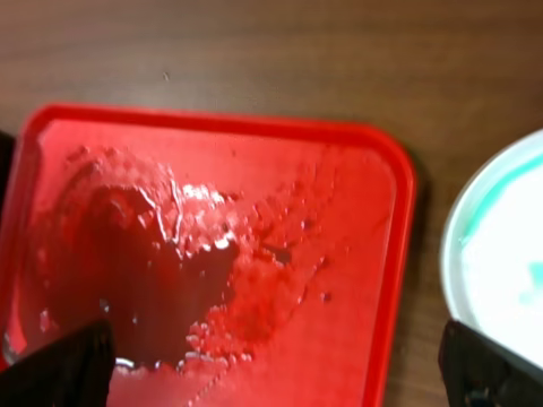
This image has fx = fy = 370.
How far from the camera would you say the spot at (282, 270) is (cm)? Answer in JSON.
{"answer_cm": 30.3}
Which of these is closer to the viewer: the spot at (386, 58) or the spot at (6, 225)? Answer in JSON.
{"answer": "spot at (386, 58)"}
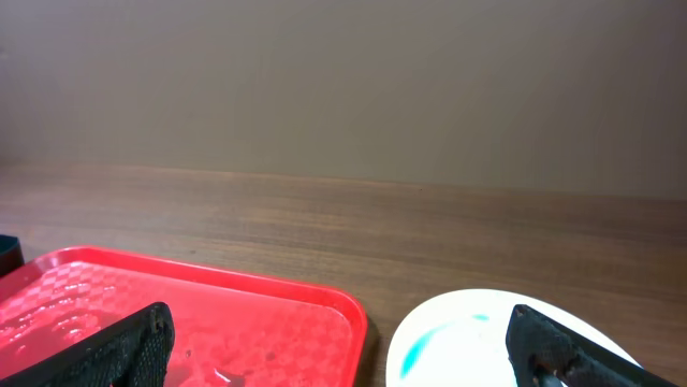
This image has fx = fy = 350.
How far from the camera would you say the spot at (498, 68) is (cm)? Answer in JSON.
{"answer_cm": 50.7}
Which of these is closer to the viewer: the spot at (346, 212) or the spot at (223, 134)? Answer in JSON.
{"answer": "spot at (346, 212)"}
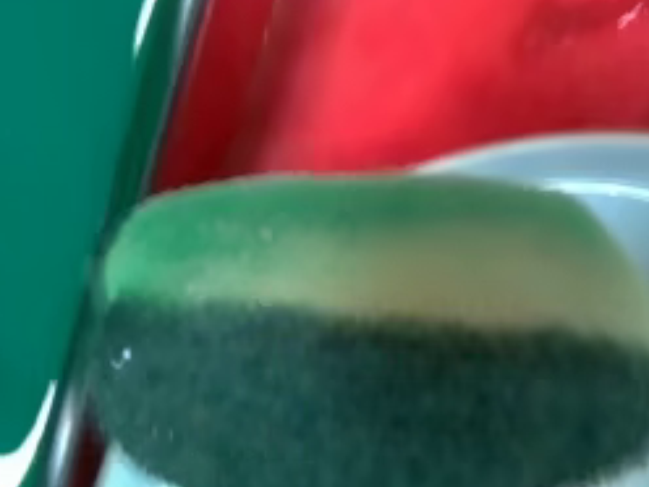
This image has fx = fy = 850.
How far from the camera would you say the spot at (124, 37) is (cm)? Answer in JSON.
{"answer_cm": 15.0}
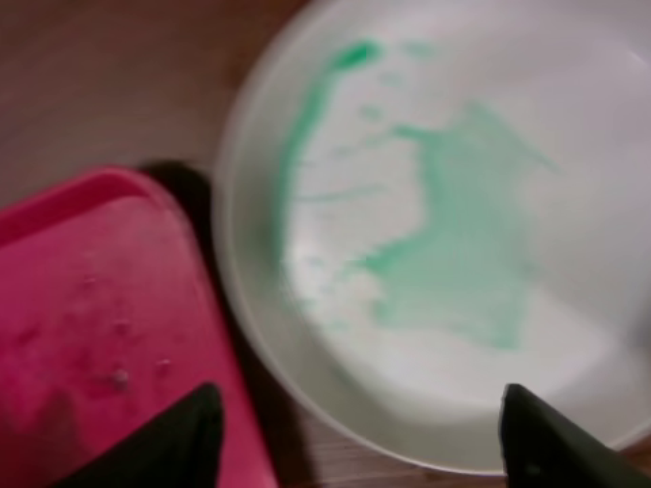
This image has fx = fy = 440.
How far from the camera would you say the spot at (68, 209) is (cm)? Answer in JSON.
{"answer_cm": 24.9}
